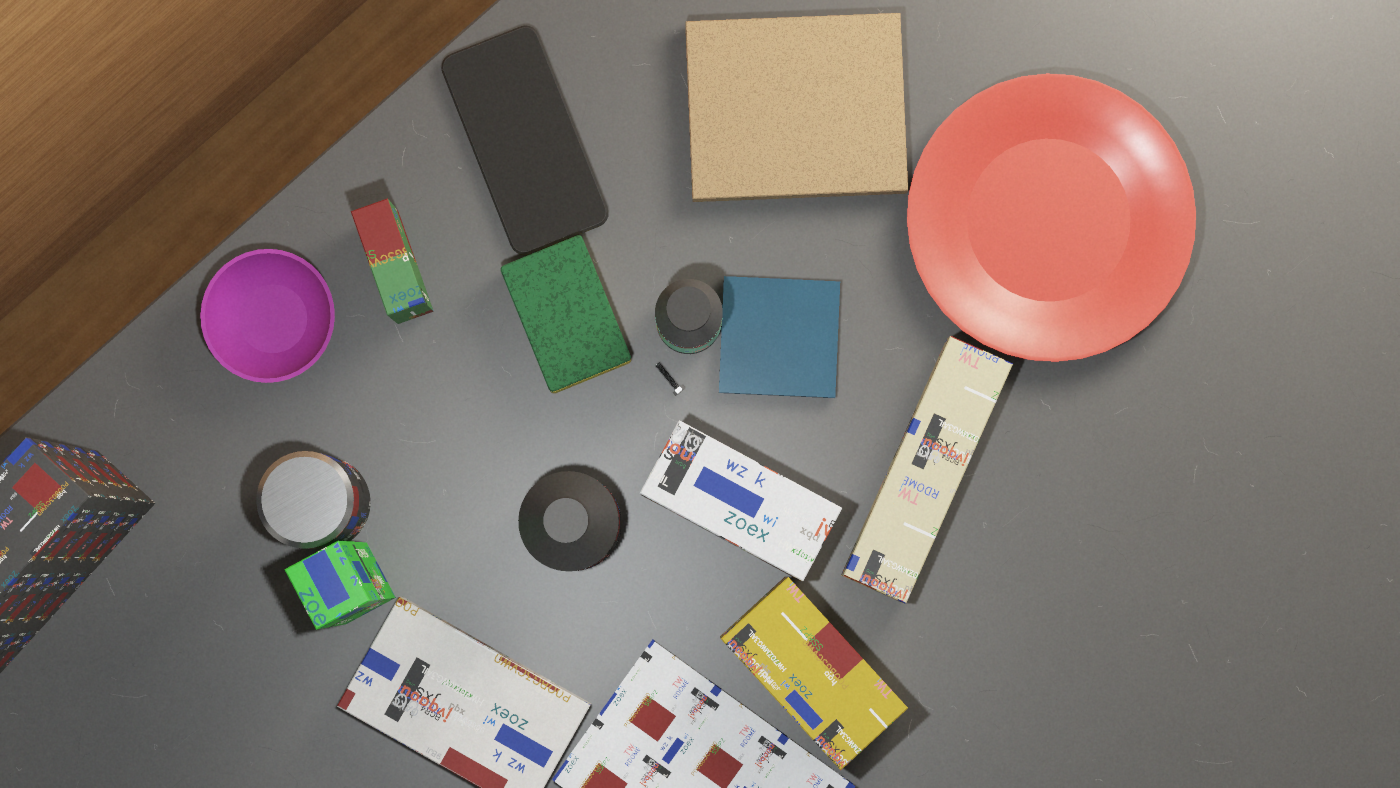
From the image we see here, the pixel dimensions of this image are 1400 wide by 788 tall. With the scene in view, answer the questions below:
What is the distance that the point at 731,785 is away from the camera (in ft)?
7.362

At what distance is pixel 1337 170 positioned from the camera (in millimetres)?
2297

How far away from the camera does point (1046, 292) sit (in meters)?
2.288

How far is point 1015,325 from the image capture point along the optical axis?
227.7 centimetres

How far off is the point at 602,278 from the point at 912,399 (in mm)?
238

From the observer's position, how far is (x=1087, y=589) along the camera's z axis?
2.281m

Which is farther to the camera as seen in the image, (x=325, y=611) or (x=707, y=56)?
(x=707, y=56)

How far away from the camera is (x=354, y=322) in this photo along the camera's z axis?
2290 mm

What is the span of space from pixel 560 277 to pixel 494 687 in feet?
0.960

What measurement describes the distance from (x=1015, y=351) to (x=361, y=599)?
19.90 inches

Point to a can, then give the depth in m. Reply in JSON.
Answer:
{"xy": [312, 500], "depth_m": 2.161}

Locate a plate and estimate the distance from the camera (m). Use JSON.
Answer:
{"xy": [1051, 217], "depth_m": 2.291}

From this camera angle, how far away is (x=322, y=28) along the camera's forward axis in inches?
116.02

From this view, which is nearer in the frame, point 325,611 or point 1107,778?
point 325,611

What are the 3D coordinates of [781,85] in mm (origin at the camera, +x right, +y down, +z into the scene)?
(58, -220, 2279)

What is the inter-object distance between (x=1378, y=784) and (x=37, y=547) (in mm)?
953

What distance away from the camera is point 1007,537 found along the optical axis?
228.3 cm

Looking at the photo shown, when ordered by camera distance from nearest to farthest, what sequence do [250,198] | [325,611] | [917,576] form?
[325,611] → [917,576] → [250,198]

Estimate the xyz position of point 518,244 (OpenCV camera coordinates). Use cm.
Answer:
(-13.0, -10.7, 228.5)
